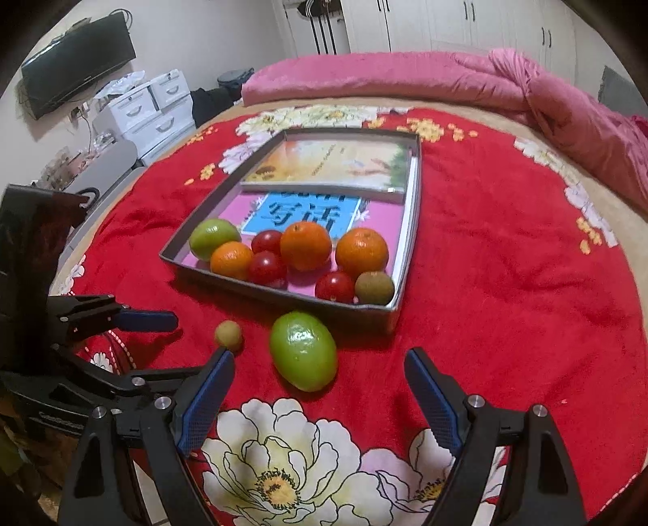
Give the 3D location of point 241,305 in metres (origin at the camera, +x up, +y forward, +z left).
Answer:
(-0.019, 0.203, 0.067)

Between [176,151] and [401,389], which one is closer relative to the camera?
[401,389]

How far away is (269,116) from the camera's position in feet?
1.52

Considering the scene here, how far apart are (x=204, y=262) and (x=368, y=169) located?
218 mm

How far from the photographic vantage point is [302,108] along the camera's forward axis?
0.47 meters

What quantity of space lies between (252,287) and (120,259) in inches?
10.59

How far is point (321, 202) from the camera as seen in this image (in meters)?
0.26

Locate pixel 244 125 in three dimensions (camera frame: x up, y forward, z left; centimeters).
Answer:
(36.1, 46.6, 17.7)

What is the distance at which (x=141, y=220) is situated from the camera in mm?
338

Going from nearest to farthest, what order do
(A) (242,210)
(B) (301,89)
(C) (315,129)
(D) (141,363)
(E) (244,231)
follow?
1. (D) (141,363)
2. (E) (244,231)
3. (A) (242,210)
4. (C) (315,129)
5. (B) (301,89)

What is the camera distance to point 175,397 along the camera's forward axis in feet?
0.24

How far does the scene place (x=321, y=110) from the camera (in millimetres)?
449

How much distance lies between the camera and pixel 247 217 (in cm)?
27.0

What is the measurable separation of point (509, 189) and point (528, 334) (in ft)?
0.63

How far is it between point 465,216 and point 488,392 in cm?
17.2

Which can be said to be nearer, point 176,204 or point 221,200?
point 221,200

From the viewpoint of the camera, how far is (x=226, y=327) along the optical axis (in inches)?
7.09

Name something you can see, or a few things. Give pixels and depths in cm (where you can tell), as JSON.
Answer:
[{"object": "wall screen", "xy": [77, 61]}, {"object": "pink duvet", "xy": [405, 77], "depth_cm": 47.8}]
